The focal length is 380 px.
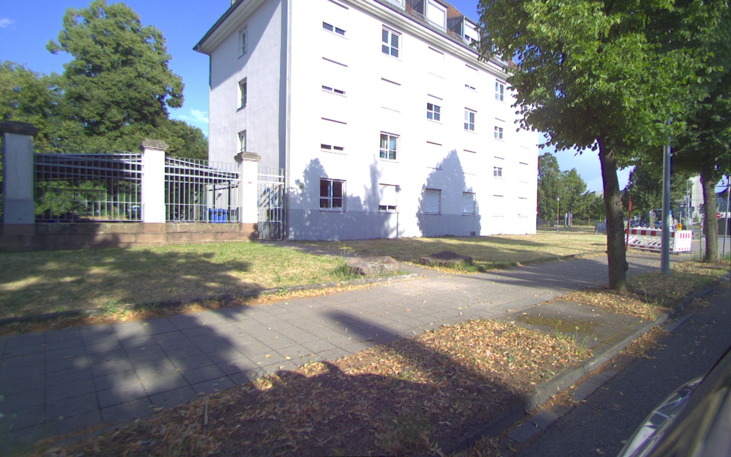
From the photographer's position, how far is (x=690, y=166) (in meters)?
14.5

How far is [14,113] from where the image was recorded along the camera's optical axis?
77.5 feet

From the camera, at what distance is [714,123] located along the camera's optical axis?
502 inches

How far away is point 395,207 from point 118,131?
825 inches

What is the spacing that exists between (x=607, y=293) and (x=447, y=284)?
9.54 ft

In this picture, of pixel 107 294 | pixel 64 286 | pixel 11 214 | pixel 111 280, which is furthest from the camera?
pixel 11 214

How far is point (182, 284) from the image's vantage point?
22.2ft

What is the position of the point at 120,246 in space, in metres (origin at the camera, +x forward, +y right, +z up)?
(12.30, -7.82, -0.69)

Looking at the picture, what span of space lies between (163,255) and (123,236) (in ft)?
10.1

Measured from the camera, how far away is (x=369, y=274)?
803cm

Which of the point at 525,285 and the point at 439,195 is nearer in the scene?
the point at 525,285

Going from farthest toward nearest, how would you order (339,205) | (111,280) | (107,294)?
(339,205)
(111,280)
(107,294)

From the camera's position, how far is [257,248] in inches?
487

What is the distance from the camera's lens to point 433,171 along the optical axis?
22691 mm

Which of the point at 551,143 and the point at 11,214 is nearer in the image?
the point at 551,143

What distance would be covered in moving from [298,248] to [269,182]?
5.84 metres

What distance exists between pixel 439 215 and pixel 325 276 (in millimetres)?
16136

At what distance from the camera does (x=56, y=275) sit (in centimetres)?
732

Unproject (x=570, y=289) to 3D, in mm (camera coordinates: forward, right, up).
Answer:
(7534, 4176, -1249)

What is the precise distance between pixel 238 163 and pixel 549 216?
5916 cm

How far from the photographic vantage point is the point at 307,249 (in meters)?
13.2

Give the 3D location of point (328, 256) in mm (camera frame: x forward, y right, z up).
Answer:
(11198, -942, -930)

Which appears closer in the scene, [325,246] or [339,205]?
[325,246]
